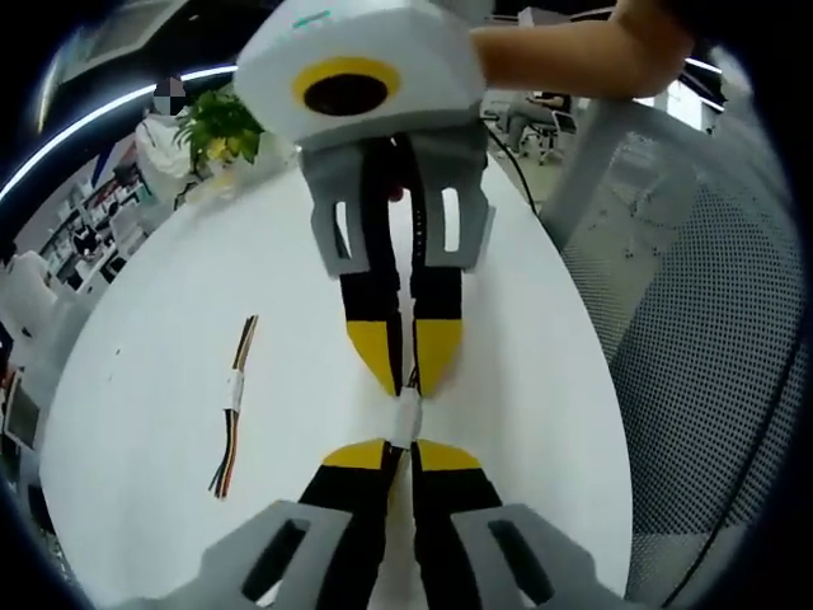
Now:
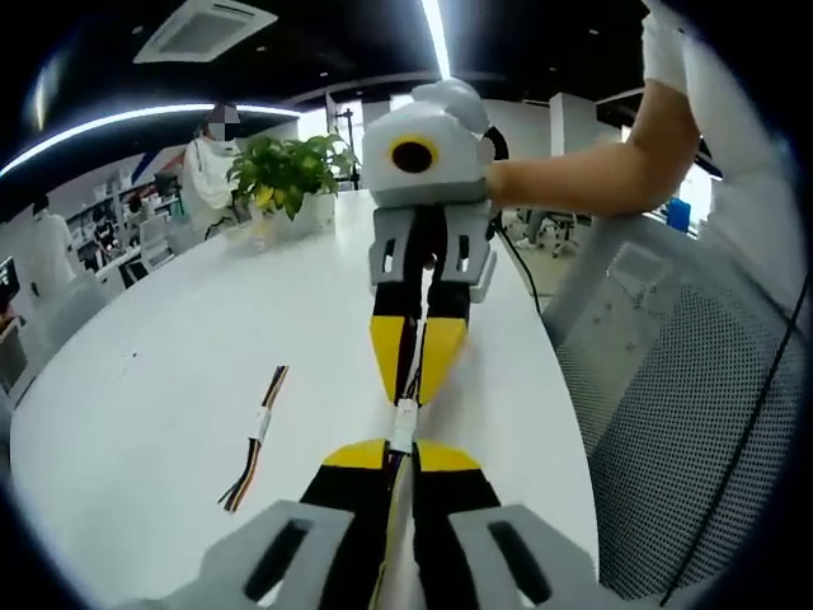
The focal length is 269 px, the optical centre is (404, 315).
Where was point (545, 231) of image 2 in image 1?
[527, 140]
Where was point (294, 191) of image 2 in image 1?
[248, 134]
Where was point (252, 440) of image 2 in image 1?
[227, 411]
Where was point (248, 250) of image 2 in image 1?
[214, 207]
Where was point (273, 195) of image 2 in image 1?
[227, 144]
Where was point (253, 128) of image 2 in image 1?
[205, 92]
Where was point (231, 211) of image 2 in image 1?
[195, 176]
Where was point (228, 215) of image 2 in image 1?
[192, 180]
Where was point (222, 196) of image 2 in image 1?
[182, 163]
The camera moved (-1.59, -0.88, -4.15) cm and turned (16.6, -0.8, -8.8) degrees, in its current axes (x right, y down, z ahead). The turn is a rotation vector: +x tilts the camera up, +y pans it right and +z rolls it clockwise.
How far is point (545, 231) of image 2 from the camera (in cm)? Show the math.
Match in image 1: (527, 140)
Lens distortion: too large to triangulate
Estimated depth ≈ 336.7 cm
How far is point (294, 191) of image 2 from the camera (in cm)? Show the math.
Match in image 1: (248, 134)
Lens distortion: too large to triangulate
Estimated depth ≈ 60.1 cm
